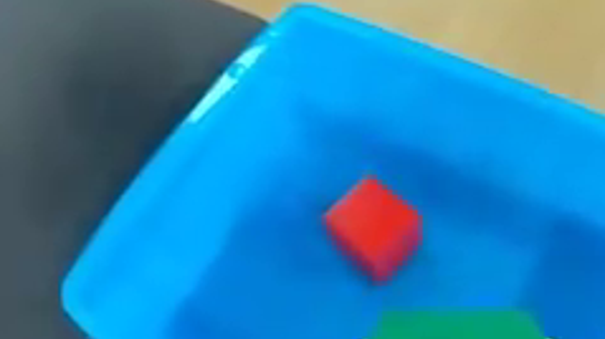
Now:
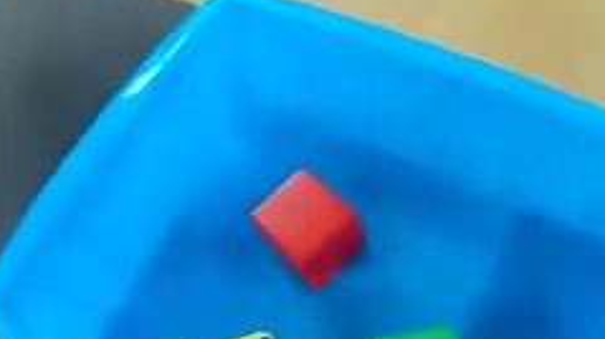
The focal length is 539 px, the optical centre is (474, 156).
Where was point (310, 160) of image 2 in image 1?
[373, 167]
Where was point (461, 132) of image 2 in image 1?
[513, 149]
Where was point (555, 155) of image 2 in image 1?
[594, 171]
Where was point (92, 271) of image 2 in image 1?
[168, 266]
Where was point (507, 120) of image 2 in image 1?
[555, 140]
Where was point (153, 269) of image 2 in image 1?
[220, 263]
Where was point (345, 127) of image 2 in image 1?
[402, 138]
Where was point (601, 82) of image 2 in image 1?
out of view
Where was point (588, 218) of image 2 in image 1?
out of view
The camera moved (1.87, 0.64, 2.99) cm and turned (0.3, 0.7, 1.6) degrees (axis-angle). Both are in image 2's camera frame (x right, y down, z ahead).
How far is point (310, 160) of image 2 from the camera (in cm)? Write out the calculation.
Match in image 1: (373, 167)
Lens distortion: small
Without the rotation = (373, 167) rotated by (-0.3, -0.7, -1.6) degrees = (367, 173)
Shift in x = 367 − 310 = 57 px
Pixels from centre = 367 − 474 = -107 px
Depth = (focal length × move right − pixels from centre × move ahead) ÷ shift = (539 × 1.87 − (-107) × 2.99) ÷ 57 = (1007.93 − (-319.93)) ÷ 57 = 1327.86 ÷ 57 = 23.3 cm
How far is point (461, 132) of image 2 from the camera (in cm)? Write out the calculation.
Match in image 1: (513, 149)
Lens distortion: small
Without the rotation = (513, 149) rotated by (-0.3, -0.7, -1.6) degrees = (506, 151)
Shift in x = 506 − 461 = 45 px
Pixels from centre = 506 − 474 = 32 px
Depth = (focal length × move right − pixels from centre × move ahead) ÷ shift = (539 × 1.87 − 32 × 2.99) ÷ 45 = (1007.93 − 95.68) ÷ 45 = 912.25 ÷ 45 = 20.3 cm
